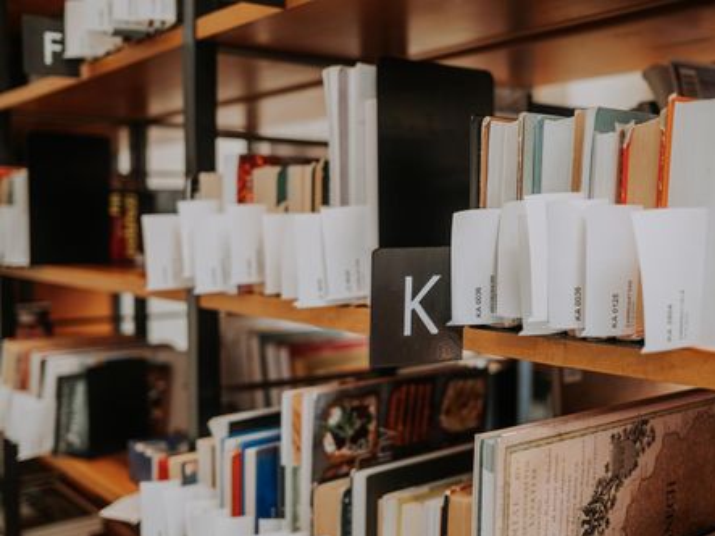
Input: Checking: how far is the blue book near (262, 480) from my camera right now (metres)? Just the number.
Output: 1.959
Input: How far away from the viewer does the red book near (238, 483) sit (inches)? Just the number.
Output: 78.1
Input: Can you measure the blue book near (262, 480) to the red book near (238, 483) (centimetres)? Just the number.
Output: 5.0
